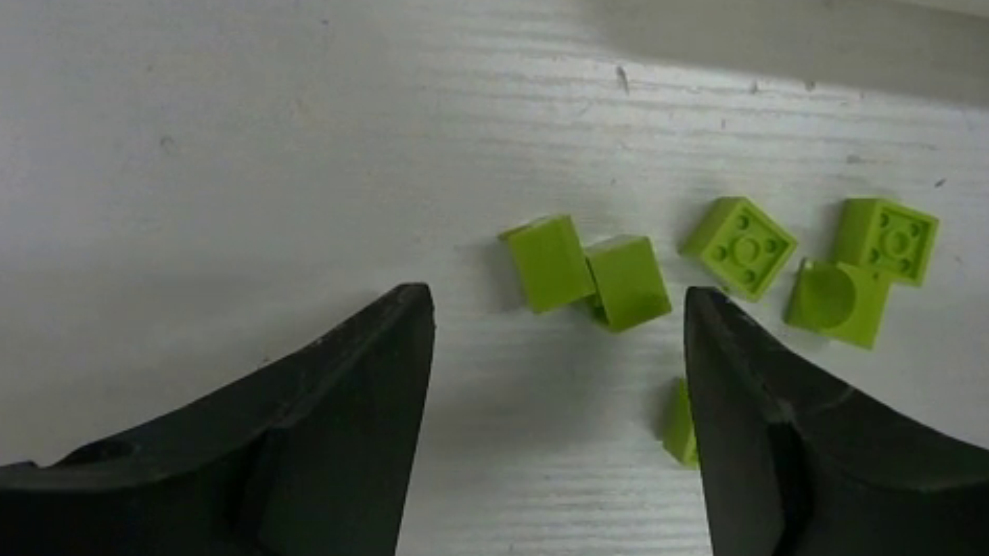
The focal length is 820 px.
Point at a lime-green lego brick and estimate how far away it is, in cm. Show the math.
Position in the image: (743, 245)
Endpoints: (705, 218), (777, 275)
Apparent size = sqrt((777 - 705)**2 + (275 - 218)**2) = 92 px
Actual size ~ 1.9 cm
Depth = focal length * actual size / apparent size = 820 * 1.9 / 92 = 16.9 cm
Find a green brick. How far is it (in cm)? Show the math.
Position in the image: (885, 239)
Endpoints: (841, 224), (931, 252)
Apparent size = sqrt((931 - 841)**2 + (252 - 224)**2) = 94 px
Actual size ~ 2.0 cm
Depth = focal length * actual size / apparent size = 820 * 2.0 / 94 = 17.4 cm
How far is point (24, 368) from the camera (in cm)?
14.6
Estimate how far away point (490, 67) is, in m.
0.166
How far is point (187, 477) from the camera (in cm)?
6.3
